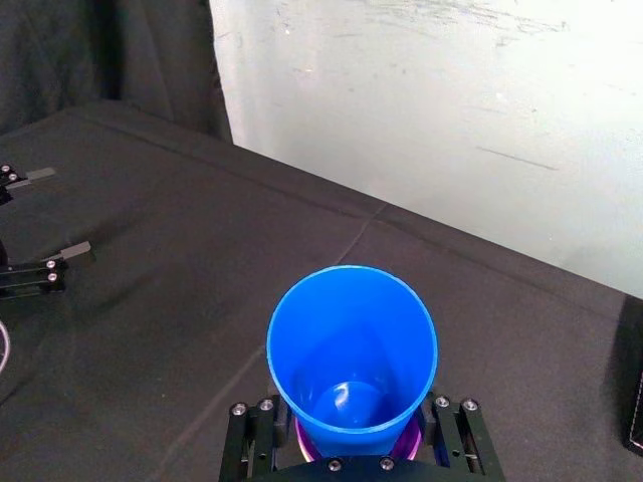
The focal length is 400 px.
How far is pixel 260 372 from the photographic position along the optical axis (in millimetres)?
320

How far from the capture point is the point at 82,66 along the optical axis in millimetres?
660

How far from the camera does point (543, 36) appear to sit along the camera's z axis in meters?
0.497

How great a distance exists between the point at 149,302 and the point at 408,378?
0.284 metres

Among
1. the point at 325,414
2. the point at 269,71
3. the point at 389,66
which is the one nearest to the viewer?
the point at 325,414

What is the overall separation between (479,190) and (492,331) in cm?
40.1

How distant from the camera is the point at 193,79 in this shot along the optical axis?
28.76 inches

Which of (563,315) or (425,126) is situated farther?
(425,126)

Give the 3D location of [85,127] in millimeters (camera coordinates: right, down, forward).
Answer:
(-384, -193, 628)

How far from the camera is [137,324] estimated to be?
35.4 centimetres

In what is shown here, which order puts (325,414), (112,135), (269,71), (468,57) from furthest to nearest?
(269,71), (112,135), (468,57), (325,414)

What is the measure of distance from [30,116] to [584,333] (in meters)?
0.818

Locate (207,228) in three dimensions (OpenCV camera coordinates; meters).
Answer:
(-0.133, -0.021, 0.446)

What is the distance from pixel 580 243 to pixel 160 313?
24.55 inches

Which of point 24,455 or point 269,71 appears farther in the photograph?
point 269,71

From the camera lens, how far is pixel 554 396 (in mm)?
297

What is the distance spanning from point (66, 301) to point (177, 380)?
152mm

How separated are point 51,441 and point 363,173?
0.669 m

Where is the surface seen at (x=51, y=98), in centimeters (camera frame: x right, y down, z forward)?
(-45.4, -24.7, 65.1)

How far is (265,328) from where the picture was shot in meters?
0.349

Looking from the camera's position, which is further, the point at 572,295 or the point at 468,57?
the point at 468,57

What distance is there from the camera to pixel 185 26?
0.680 meters

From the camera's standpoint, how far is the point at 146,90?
0.764m
